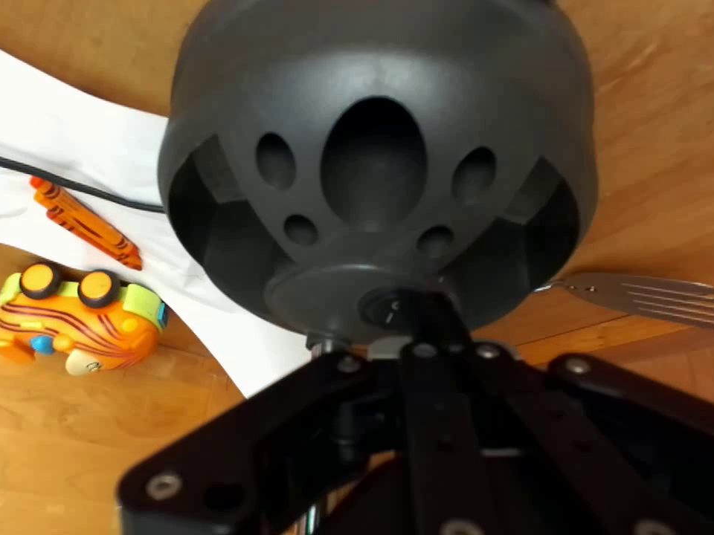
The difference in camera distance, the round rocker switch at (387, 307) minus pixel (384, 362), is five centimetres.
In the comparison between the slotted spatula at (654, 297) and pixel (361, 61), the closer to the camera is pixel (361, 61).
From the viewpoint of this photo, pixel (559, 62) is seventeen centimetres away.
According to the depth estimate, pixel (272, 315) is twenty-two centimetres from the camera.
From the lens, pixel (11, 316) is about thirty-nine centimetres away.
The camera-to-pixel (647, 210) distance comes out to twenty-eight centimetres.
